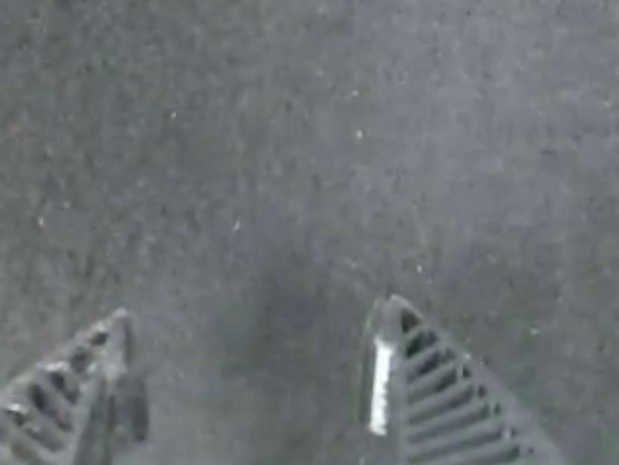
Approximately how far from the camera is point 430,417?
108 millimetres

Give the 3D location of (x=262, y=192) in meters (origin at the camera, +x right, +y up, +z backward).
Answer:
(-0.009, 0.007, -0.159)

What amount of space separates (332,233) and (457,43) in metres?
0.043

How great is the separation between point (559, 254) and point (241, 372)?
6.1cm

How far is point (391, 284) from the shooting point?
0.523 ft

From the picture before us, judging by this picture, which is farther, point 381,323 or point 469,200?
point 469,200

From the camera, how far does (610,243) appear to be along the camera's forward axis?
0.538 ft

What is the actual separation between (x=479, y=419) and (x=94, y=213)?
81 millimetres

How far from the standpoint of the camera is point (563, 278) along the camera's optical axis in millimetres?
162

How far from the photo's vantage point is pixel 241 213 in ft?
0.520

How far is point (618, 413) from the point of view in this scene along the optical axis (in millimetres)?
160

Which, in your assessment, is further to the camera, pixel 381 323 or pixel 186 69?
pixel 186 69

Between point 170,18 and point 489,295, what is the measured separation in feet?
0.253

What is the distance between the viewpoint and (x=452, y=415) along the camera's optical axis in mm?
108

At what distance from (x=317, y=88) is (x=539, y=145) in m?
0.042

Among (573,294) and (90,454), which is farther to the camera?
(573,294)

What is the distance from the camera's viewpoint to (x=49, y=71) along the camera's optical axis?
0.158m

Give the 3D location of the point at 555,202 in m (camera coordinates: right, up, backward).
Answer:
(0.045, 0.005, -0.164)

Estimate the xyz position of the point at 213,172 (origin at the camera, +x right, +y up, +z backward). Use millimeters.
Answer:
(-17, 11, -159)

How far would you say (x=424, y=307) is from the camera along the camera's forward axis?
0.160 m

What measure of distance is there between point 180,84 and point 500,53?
6.0 centimetres
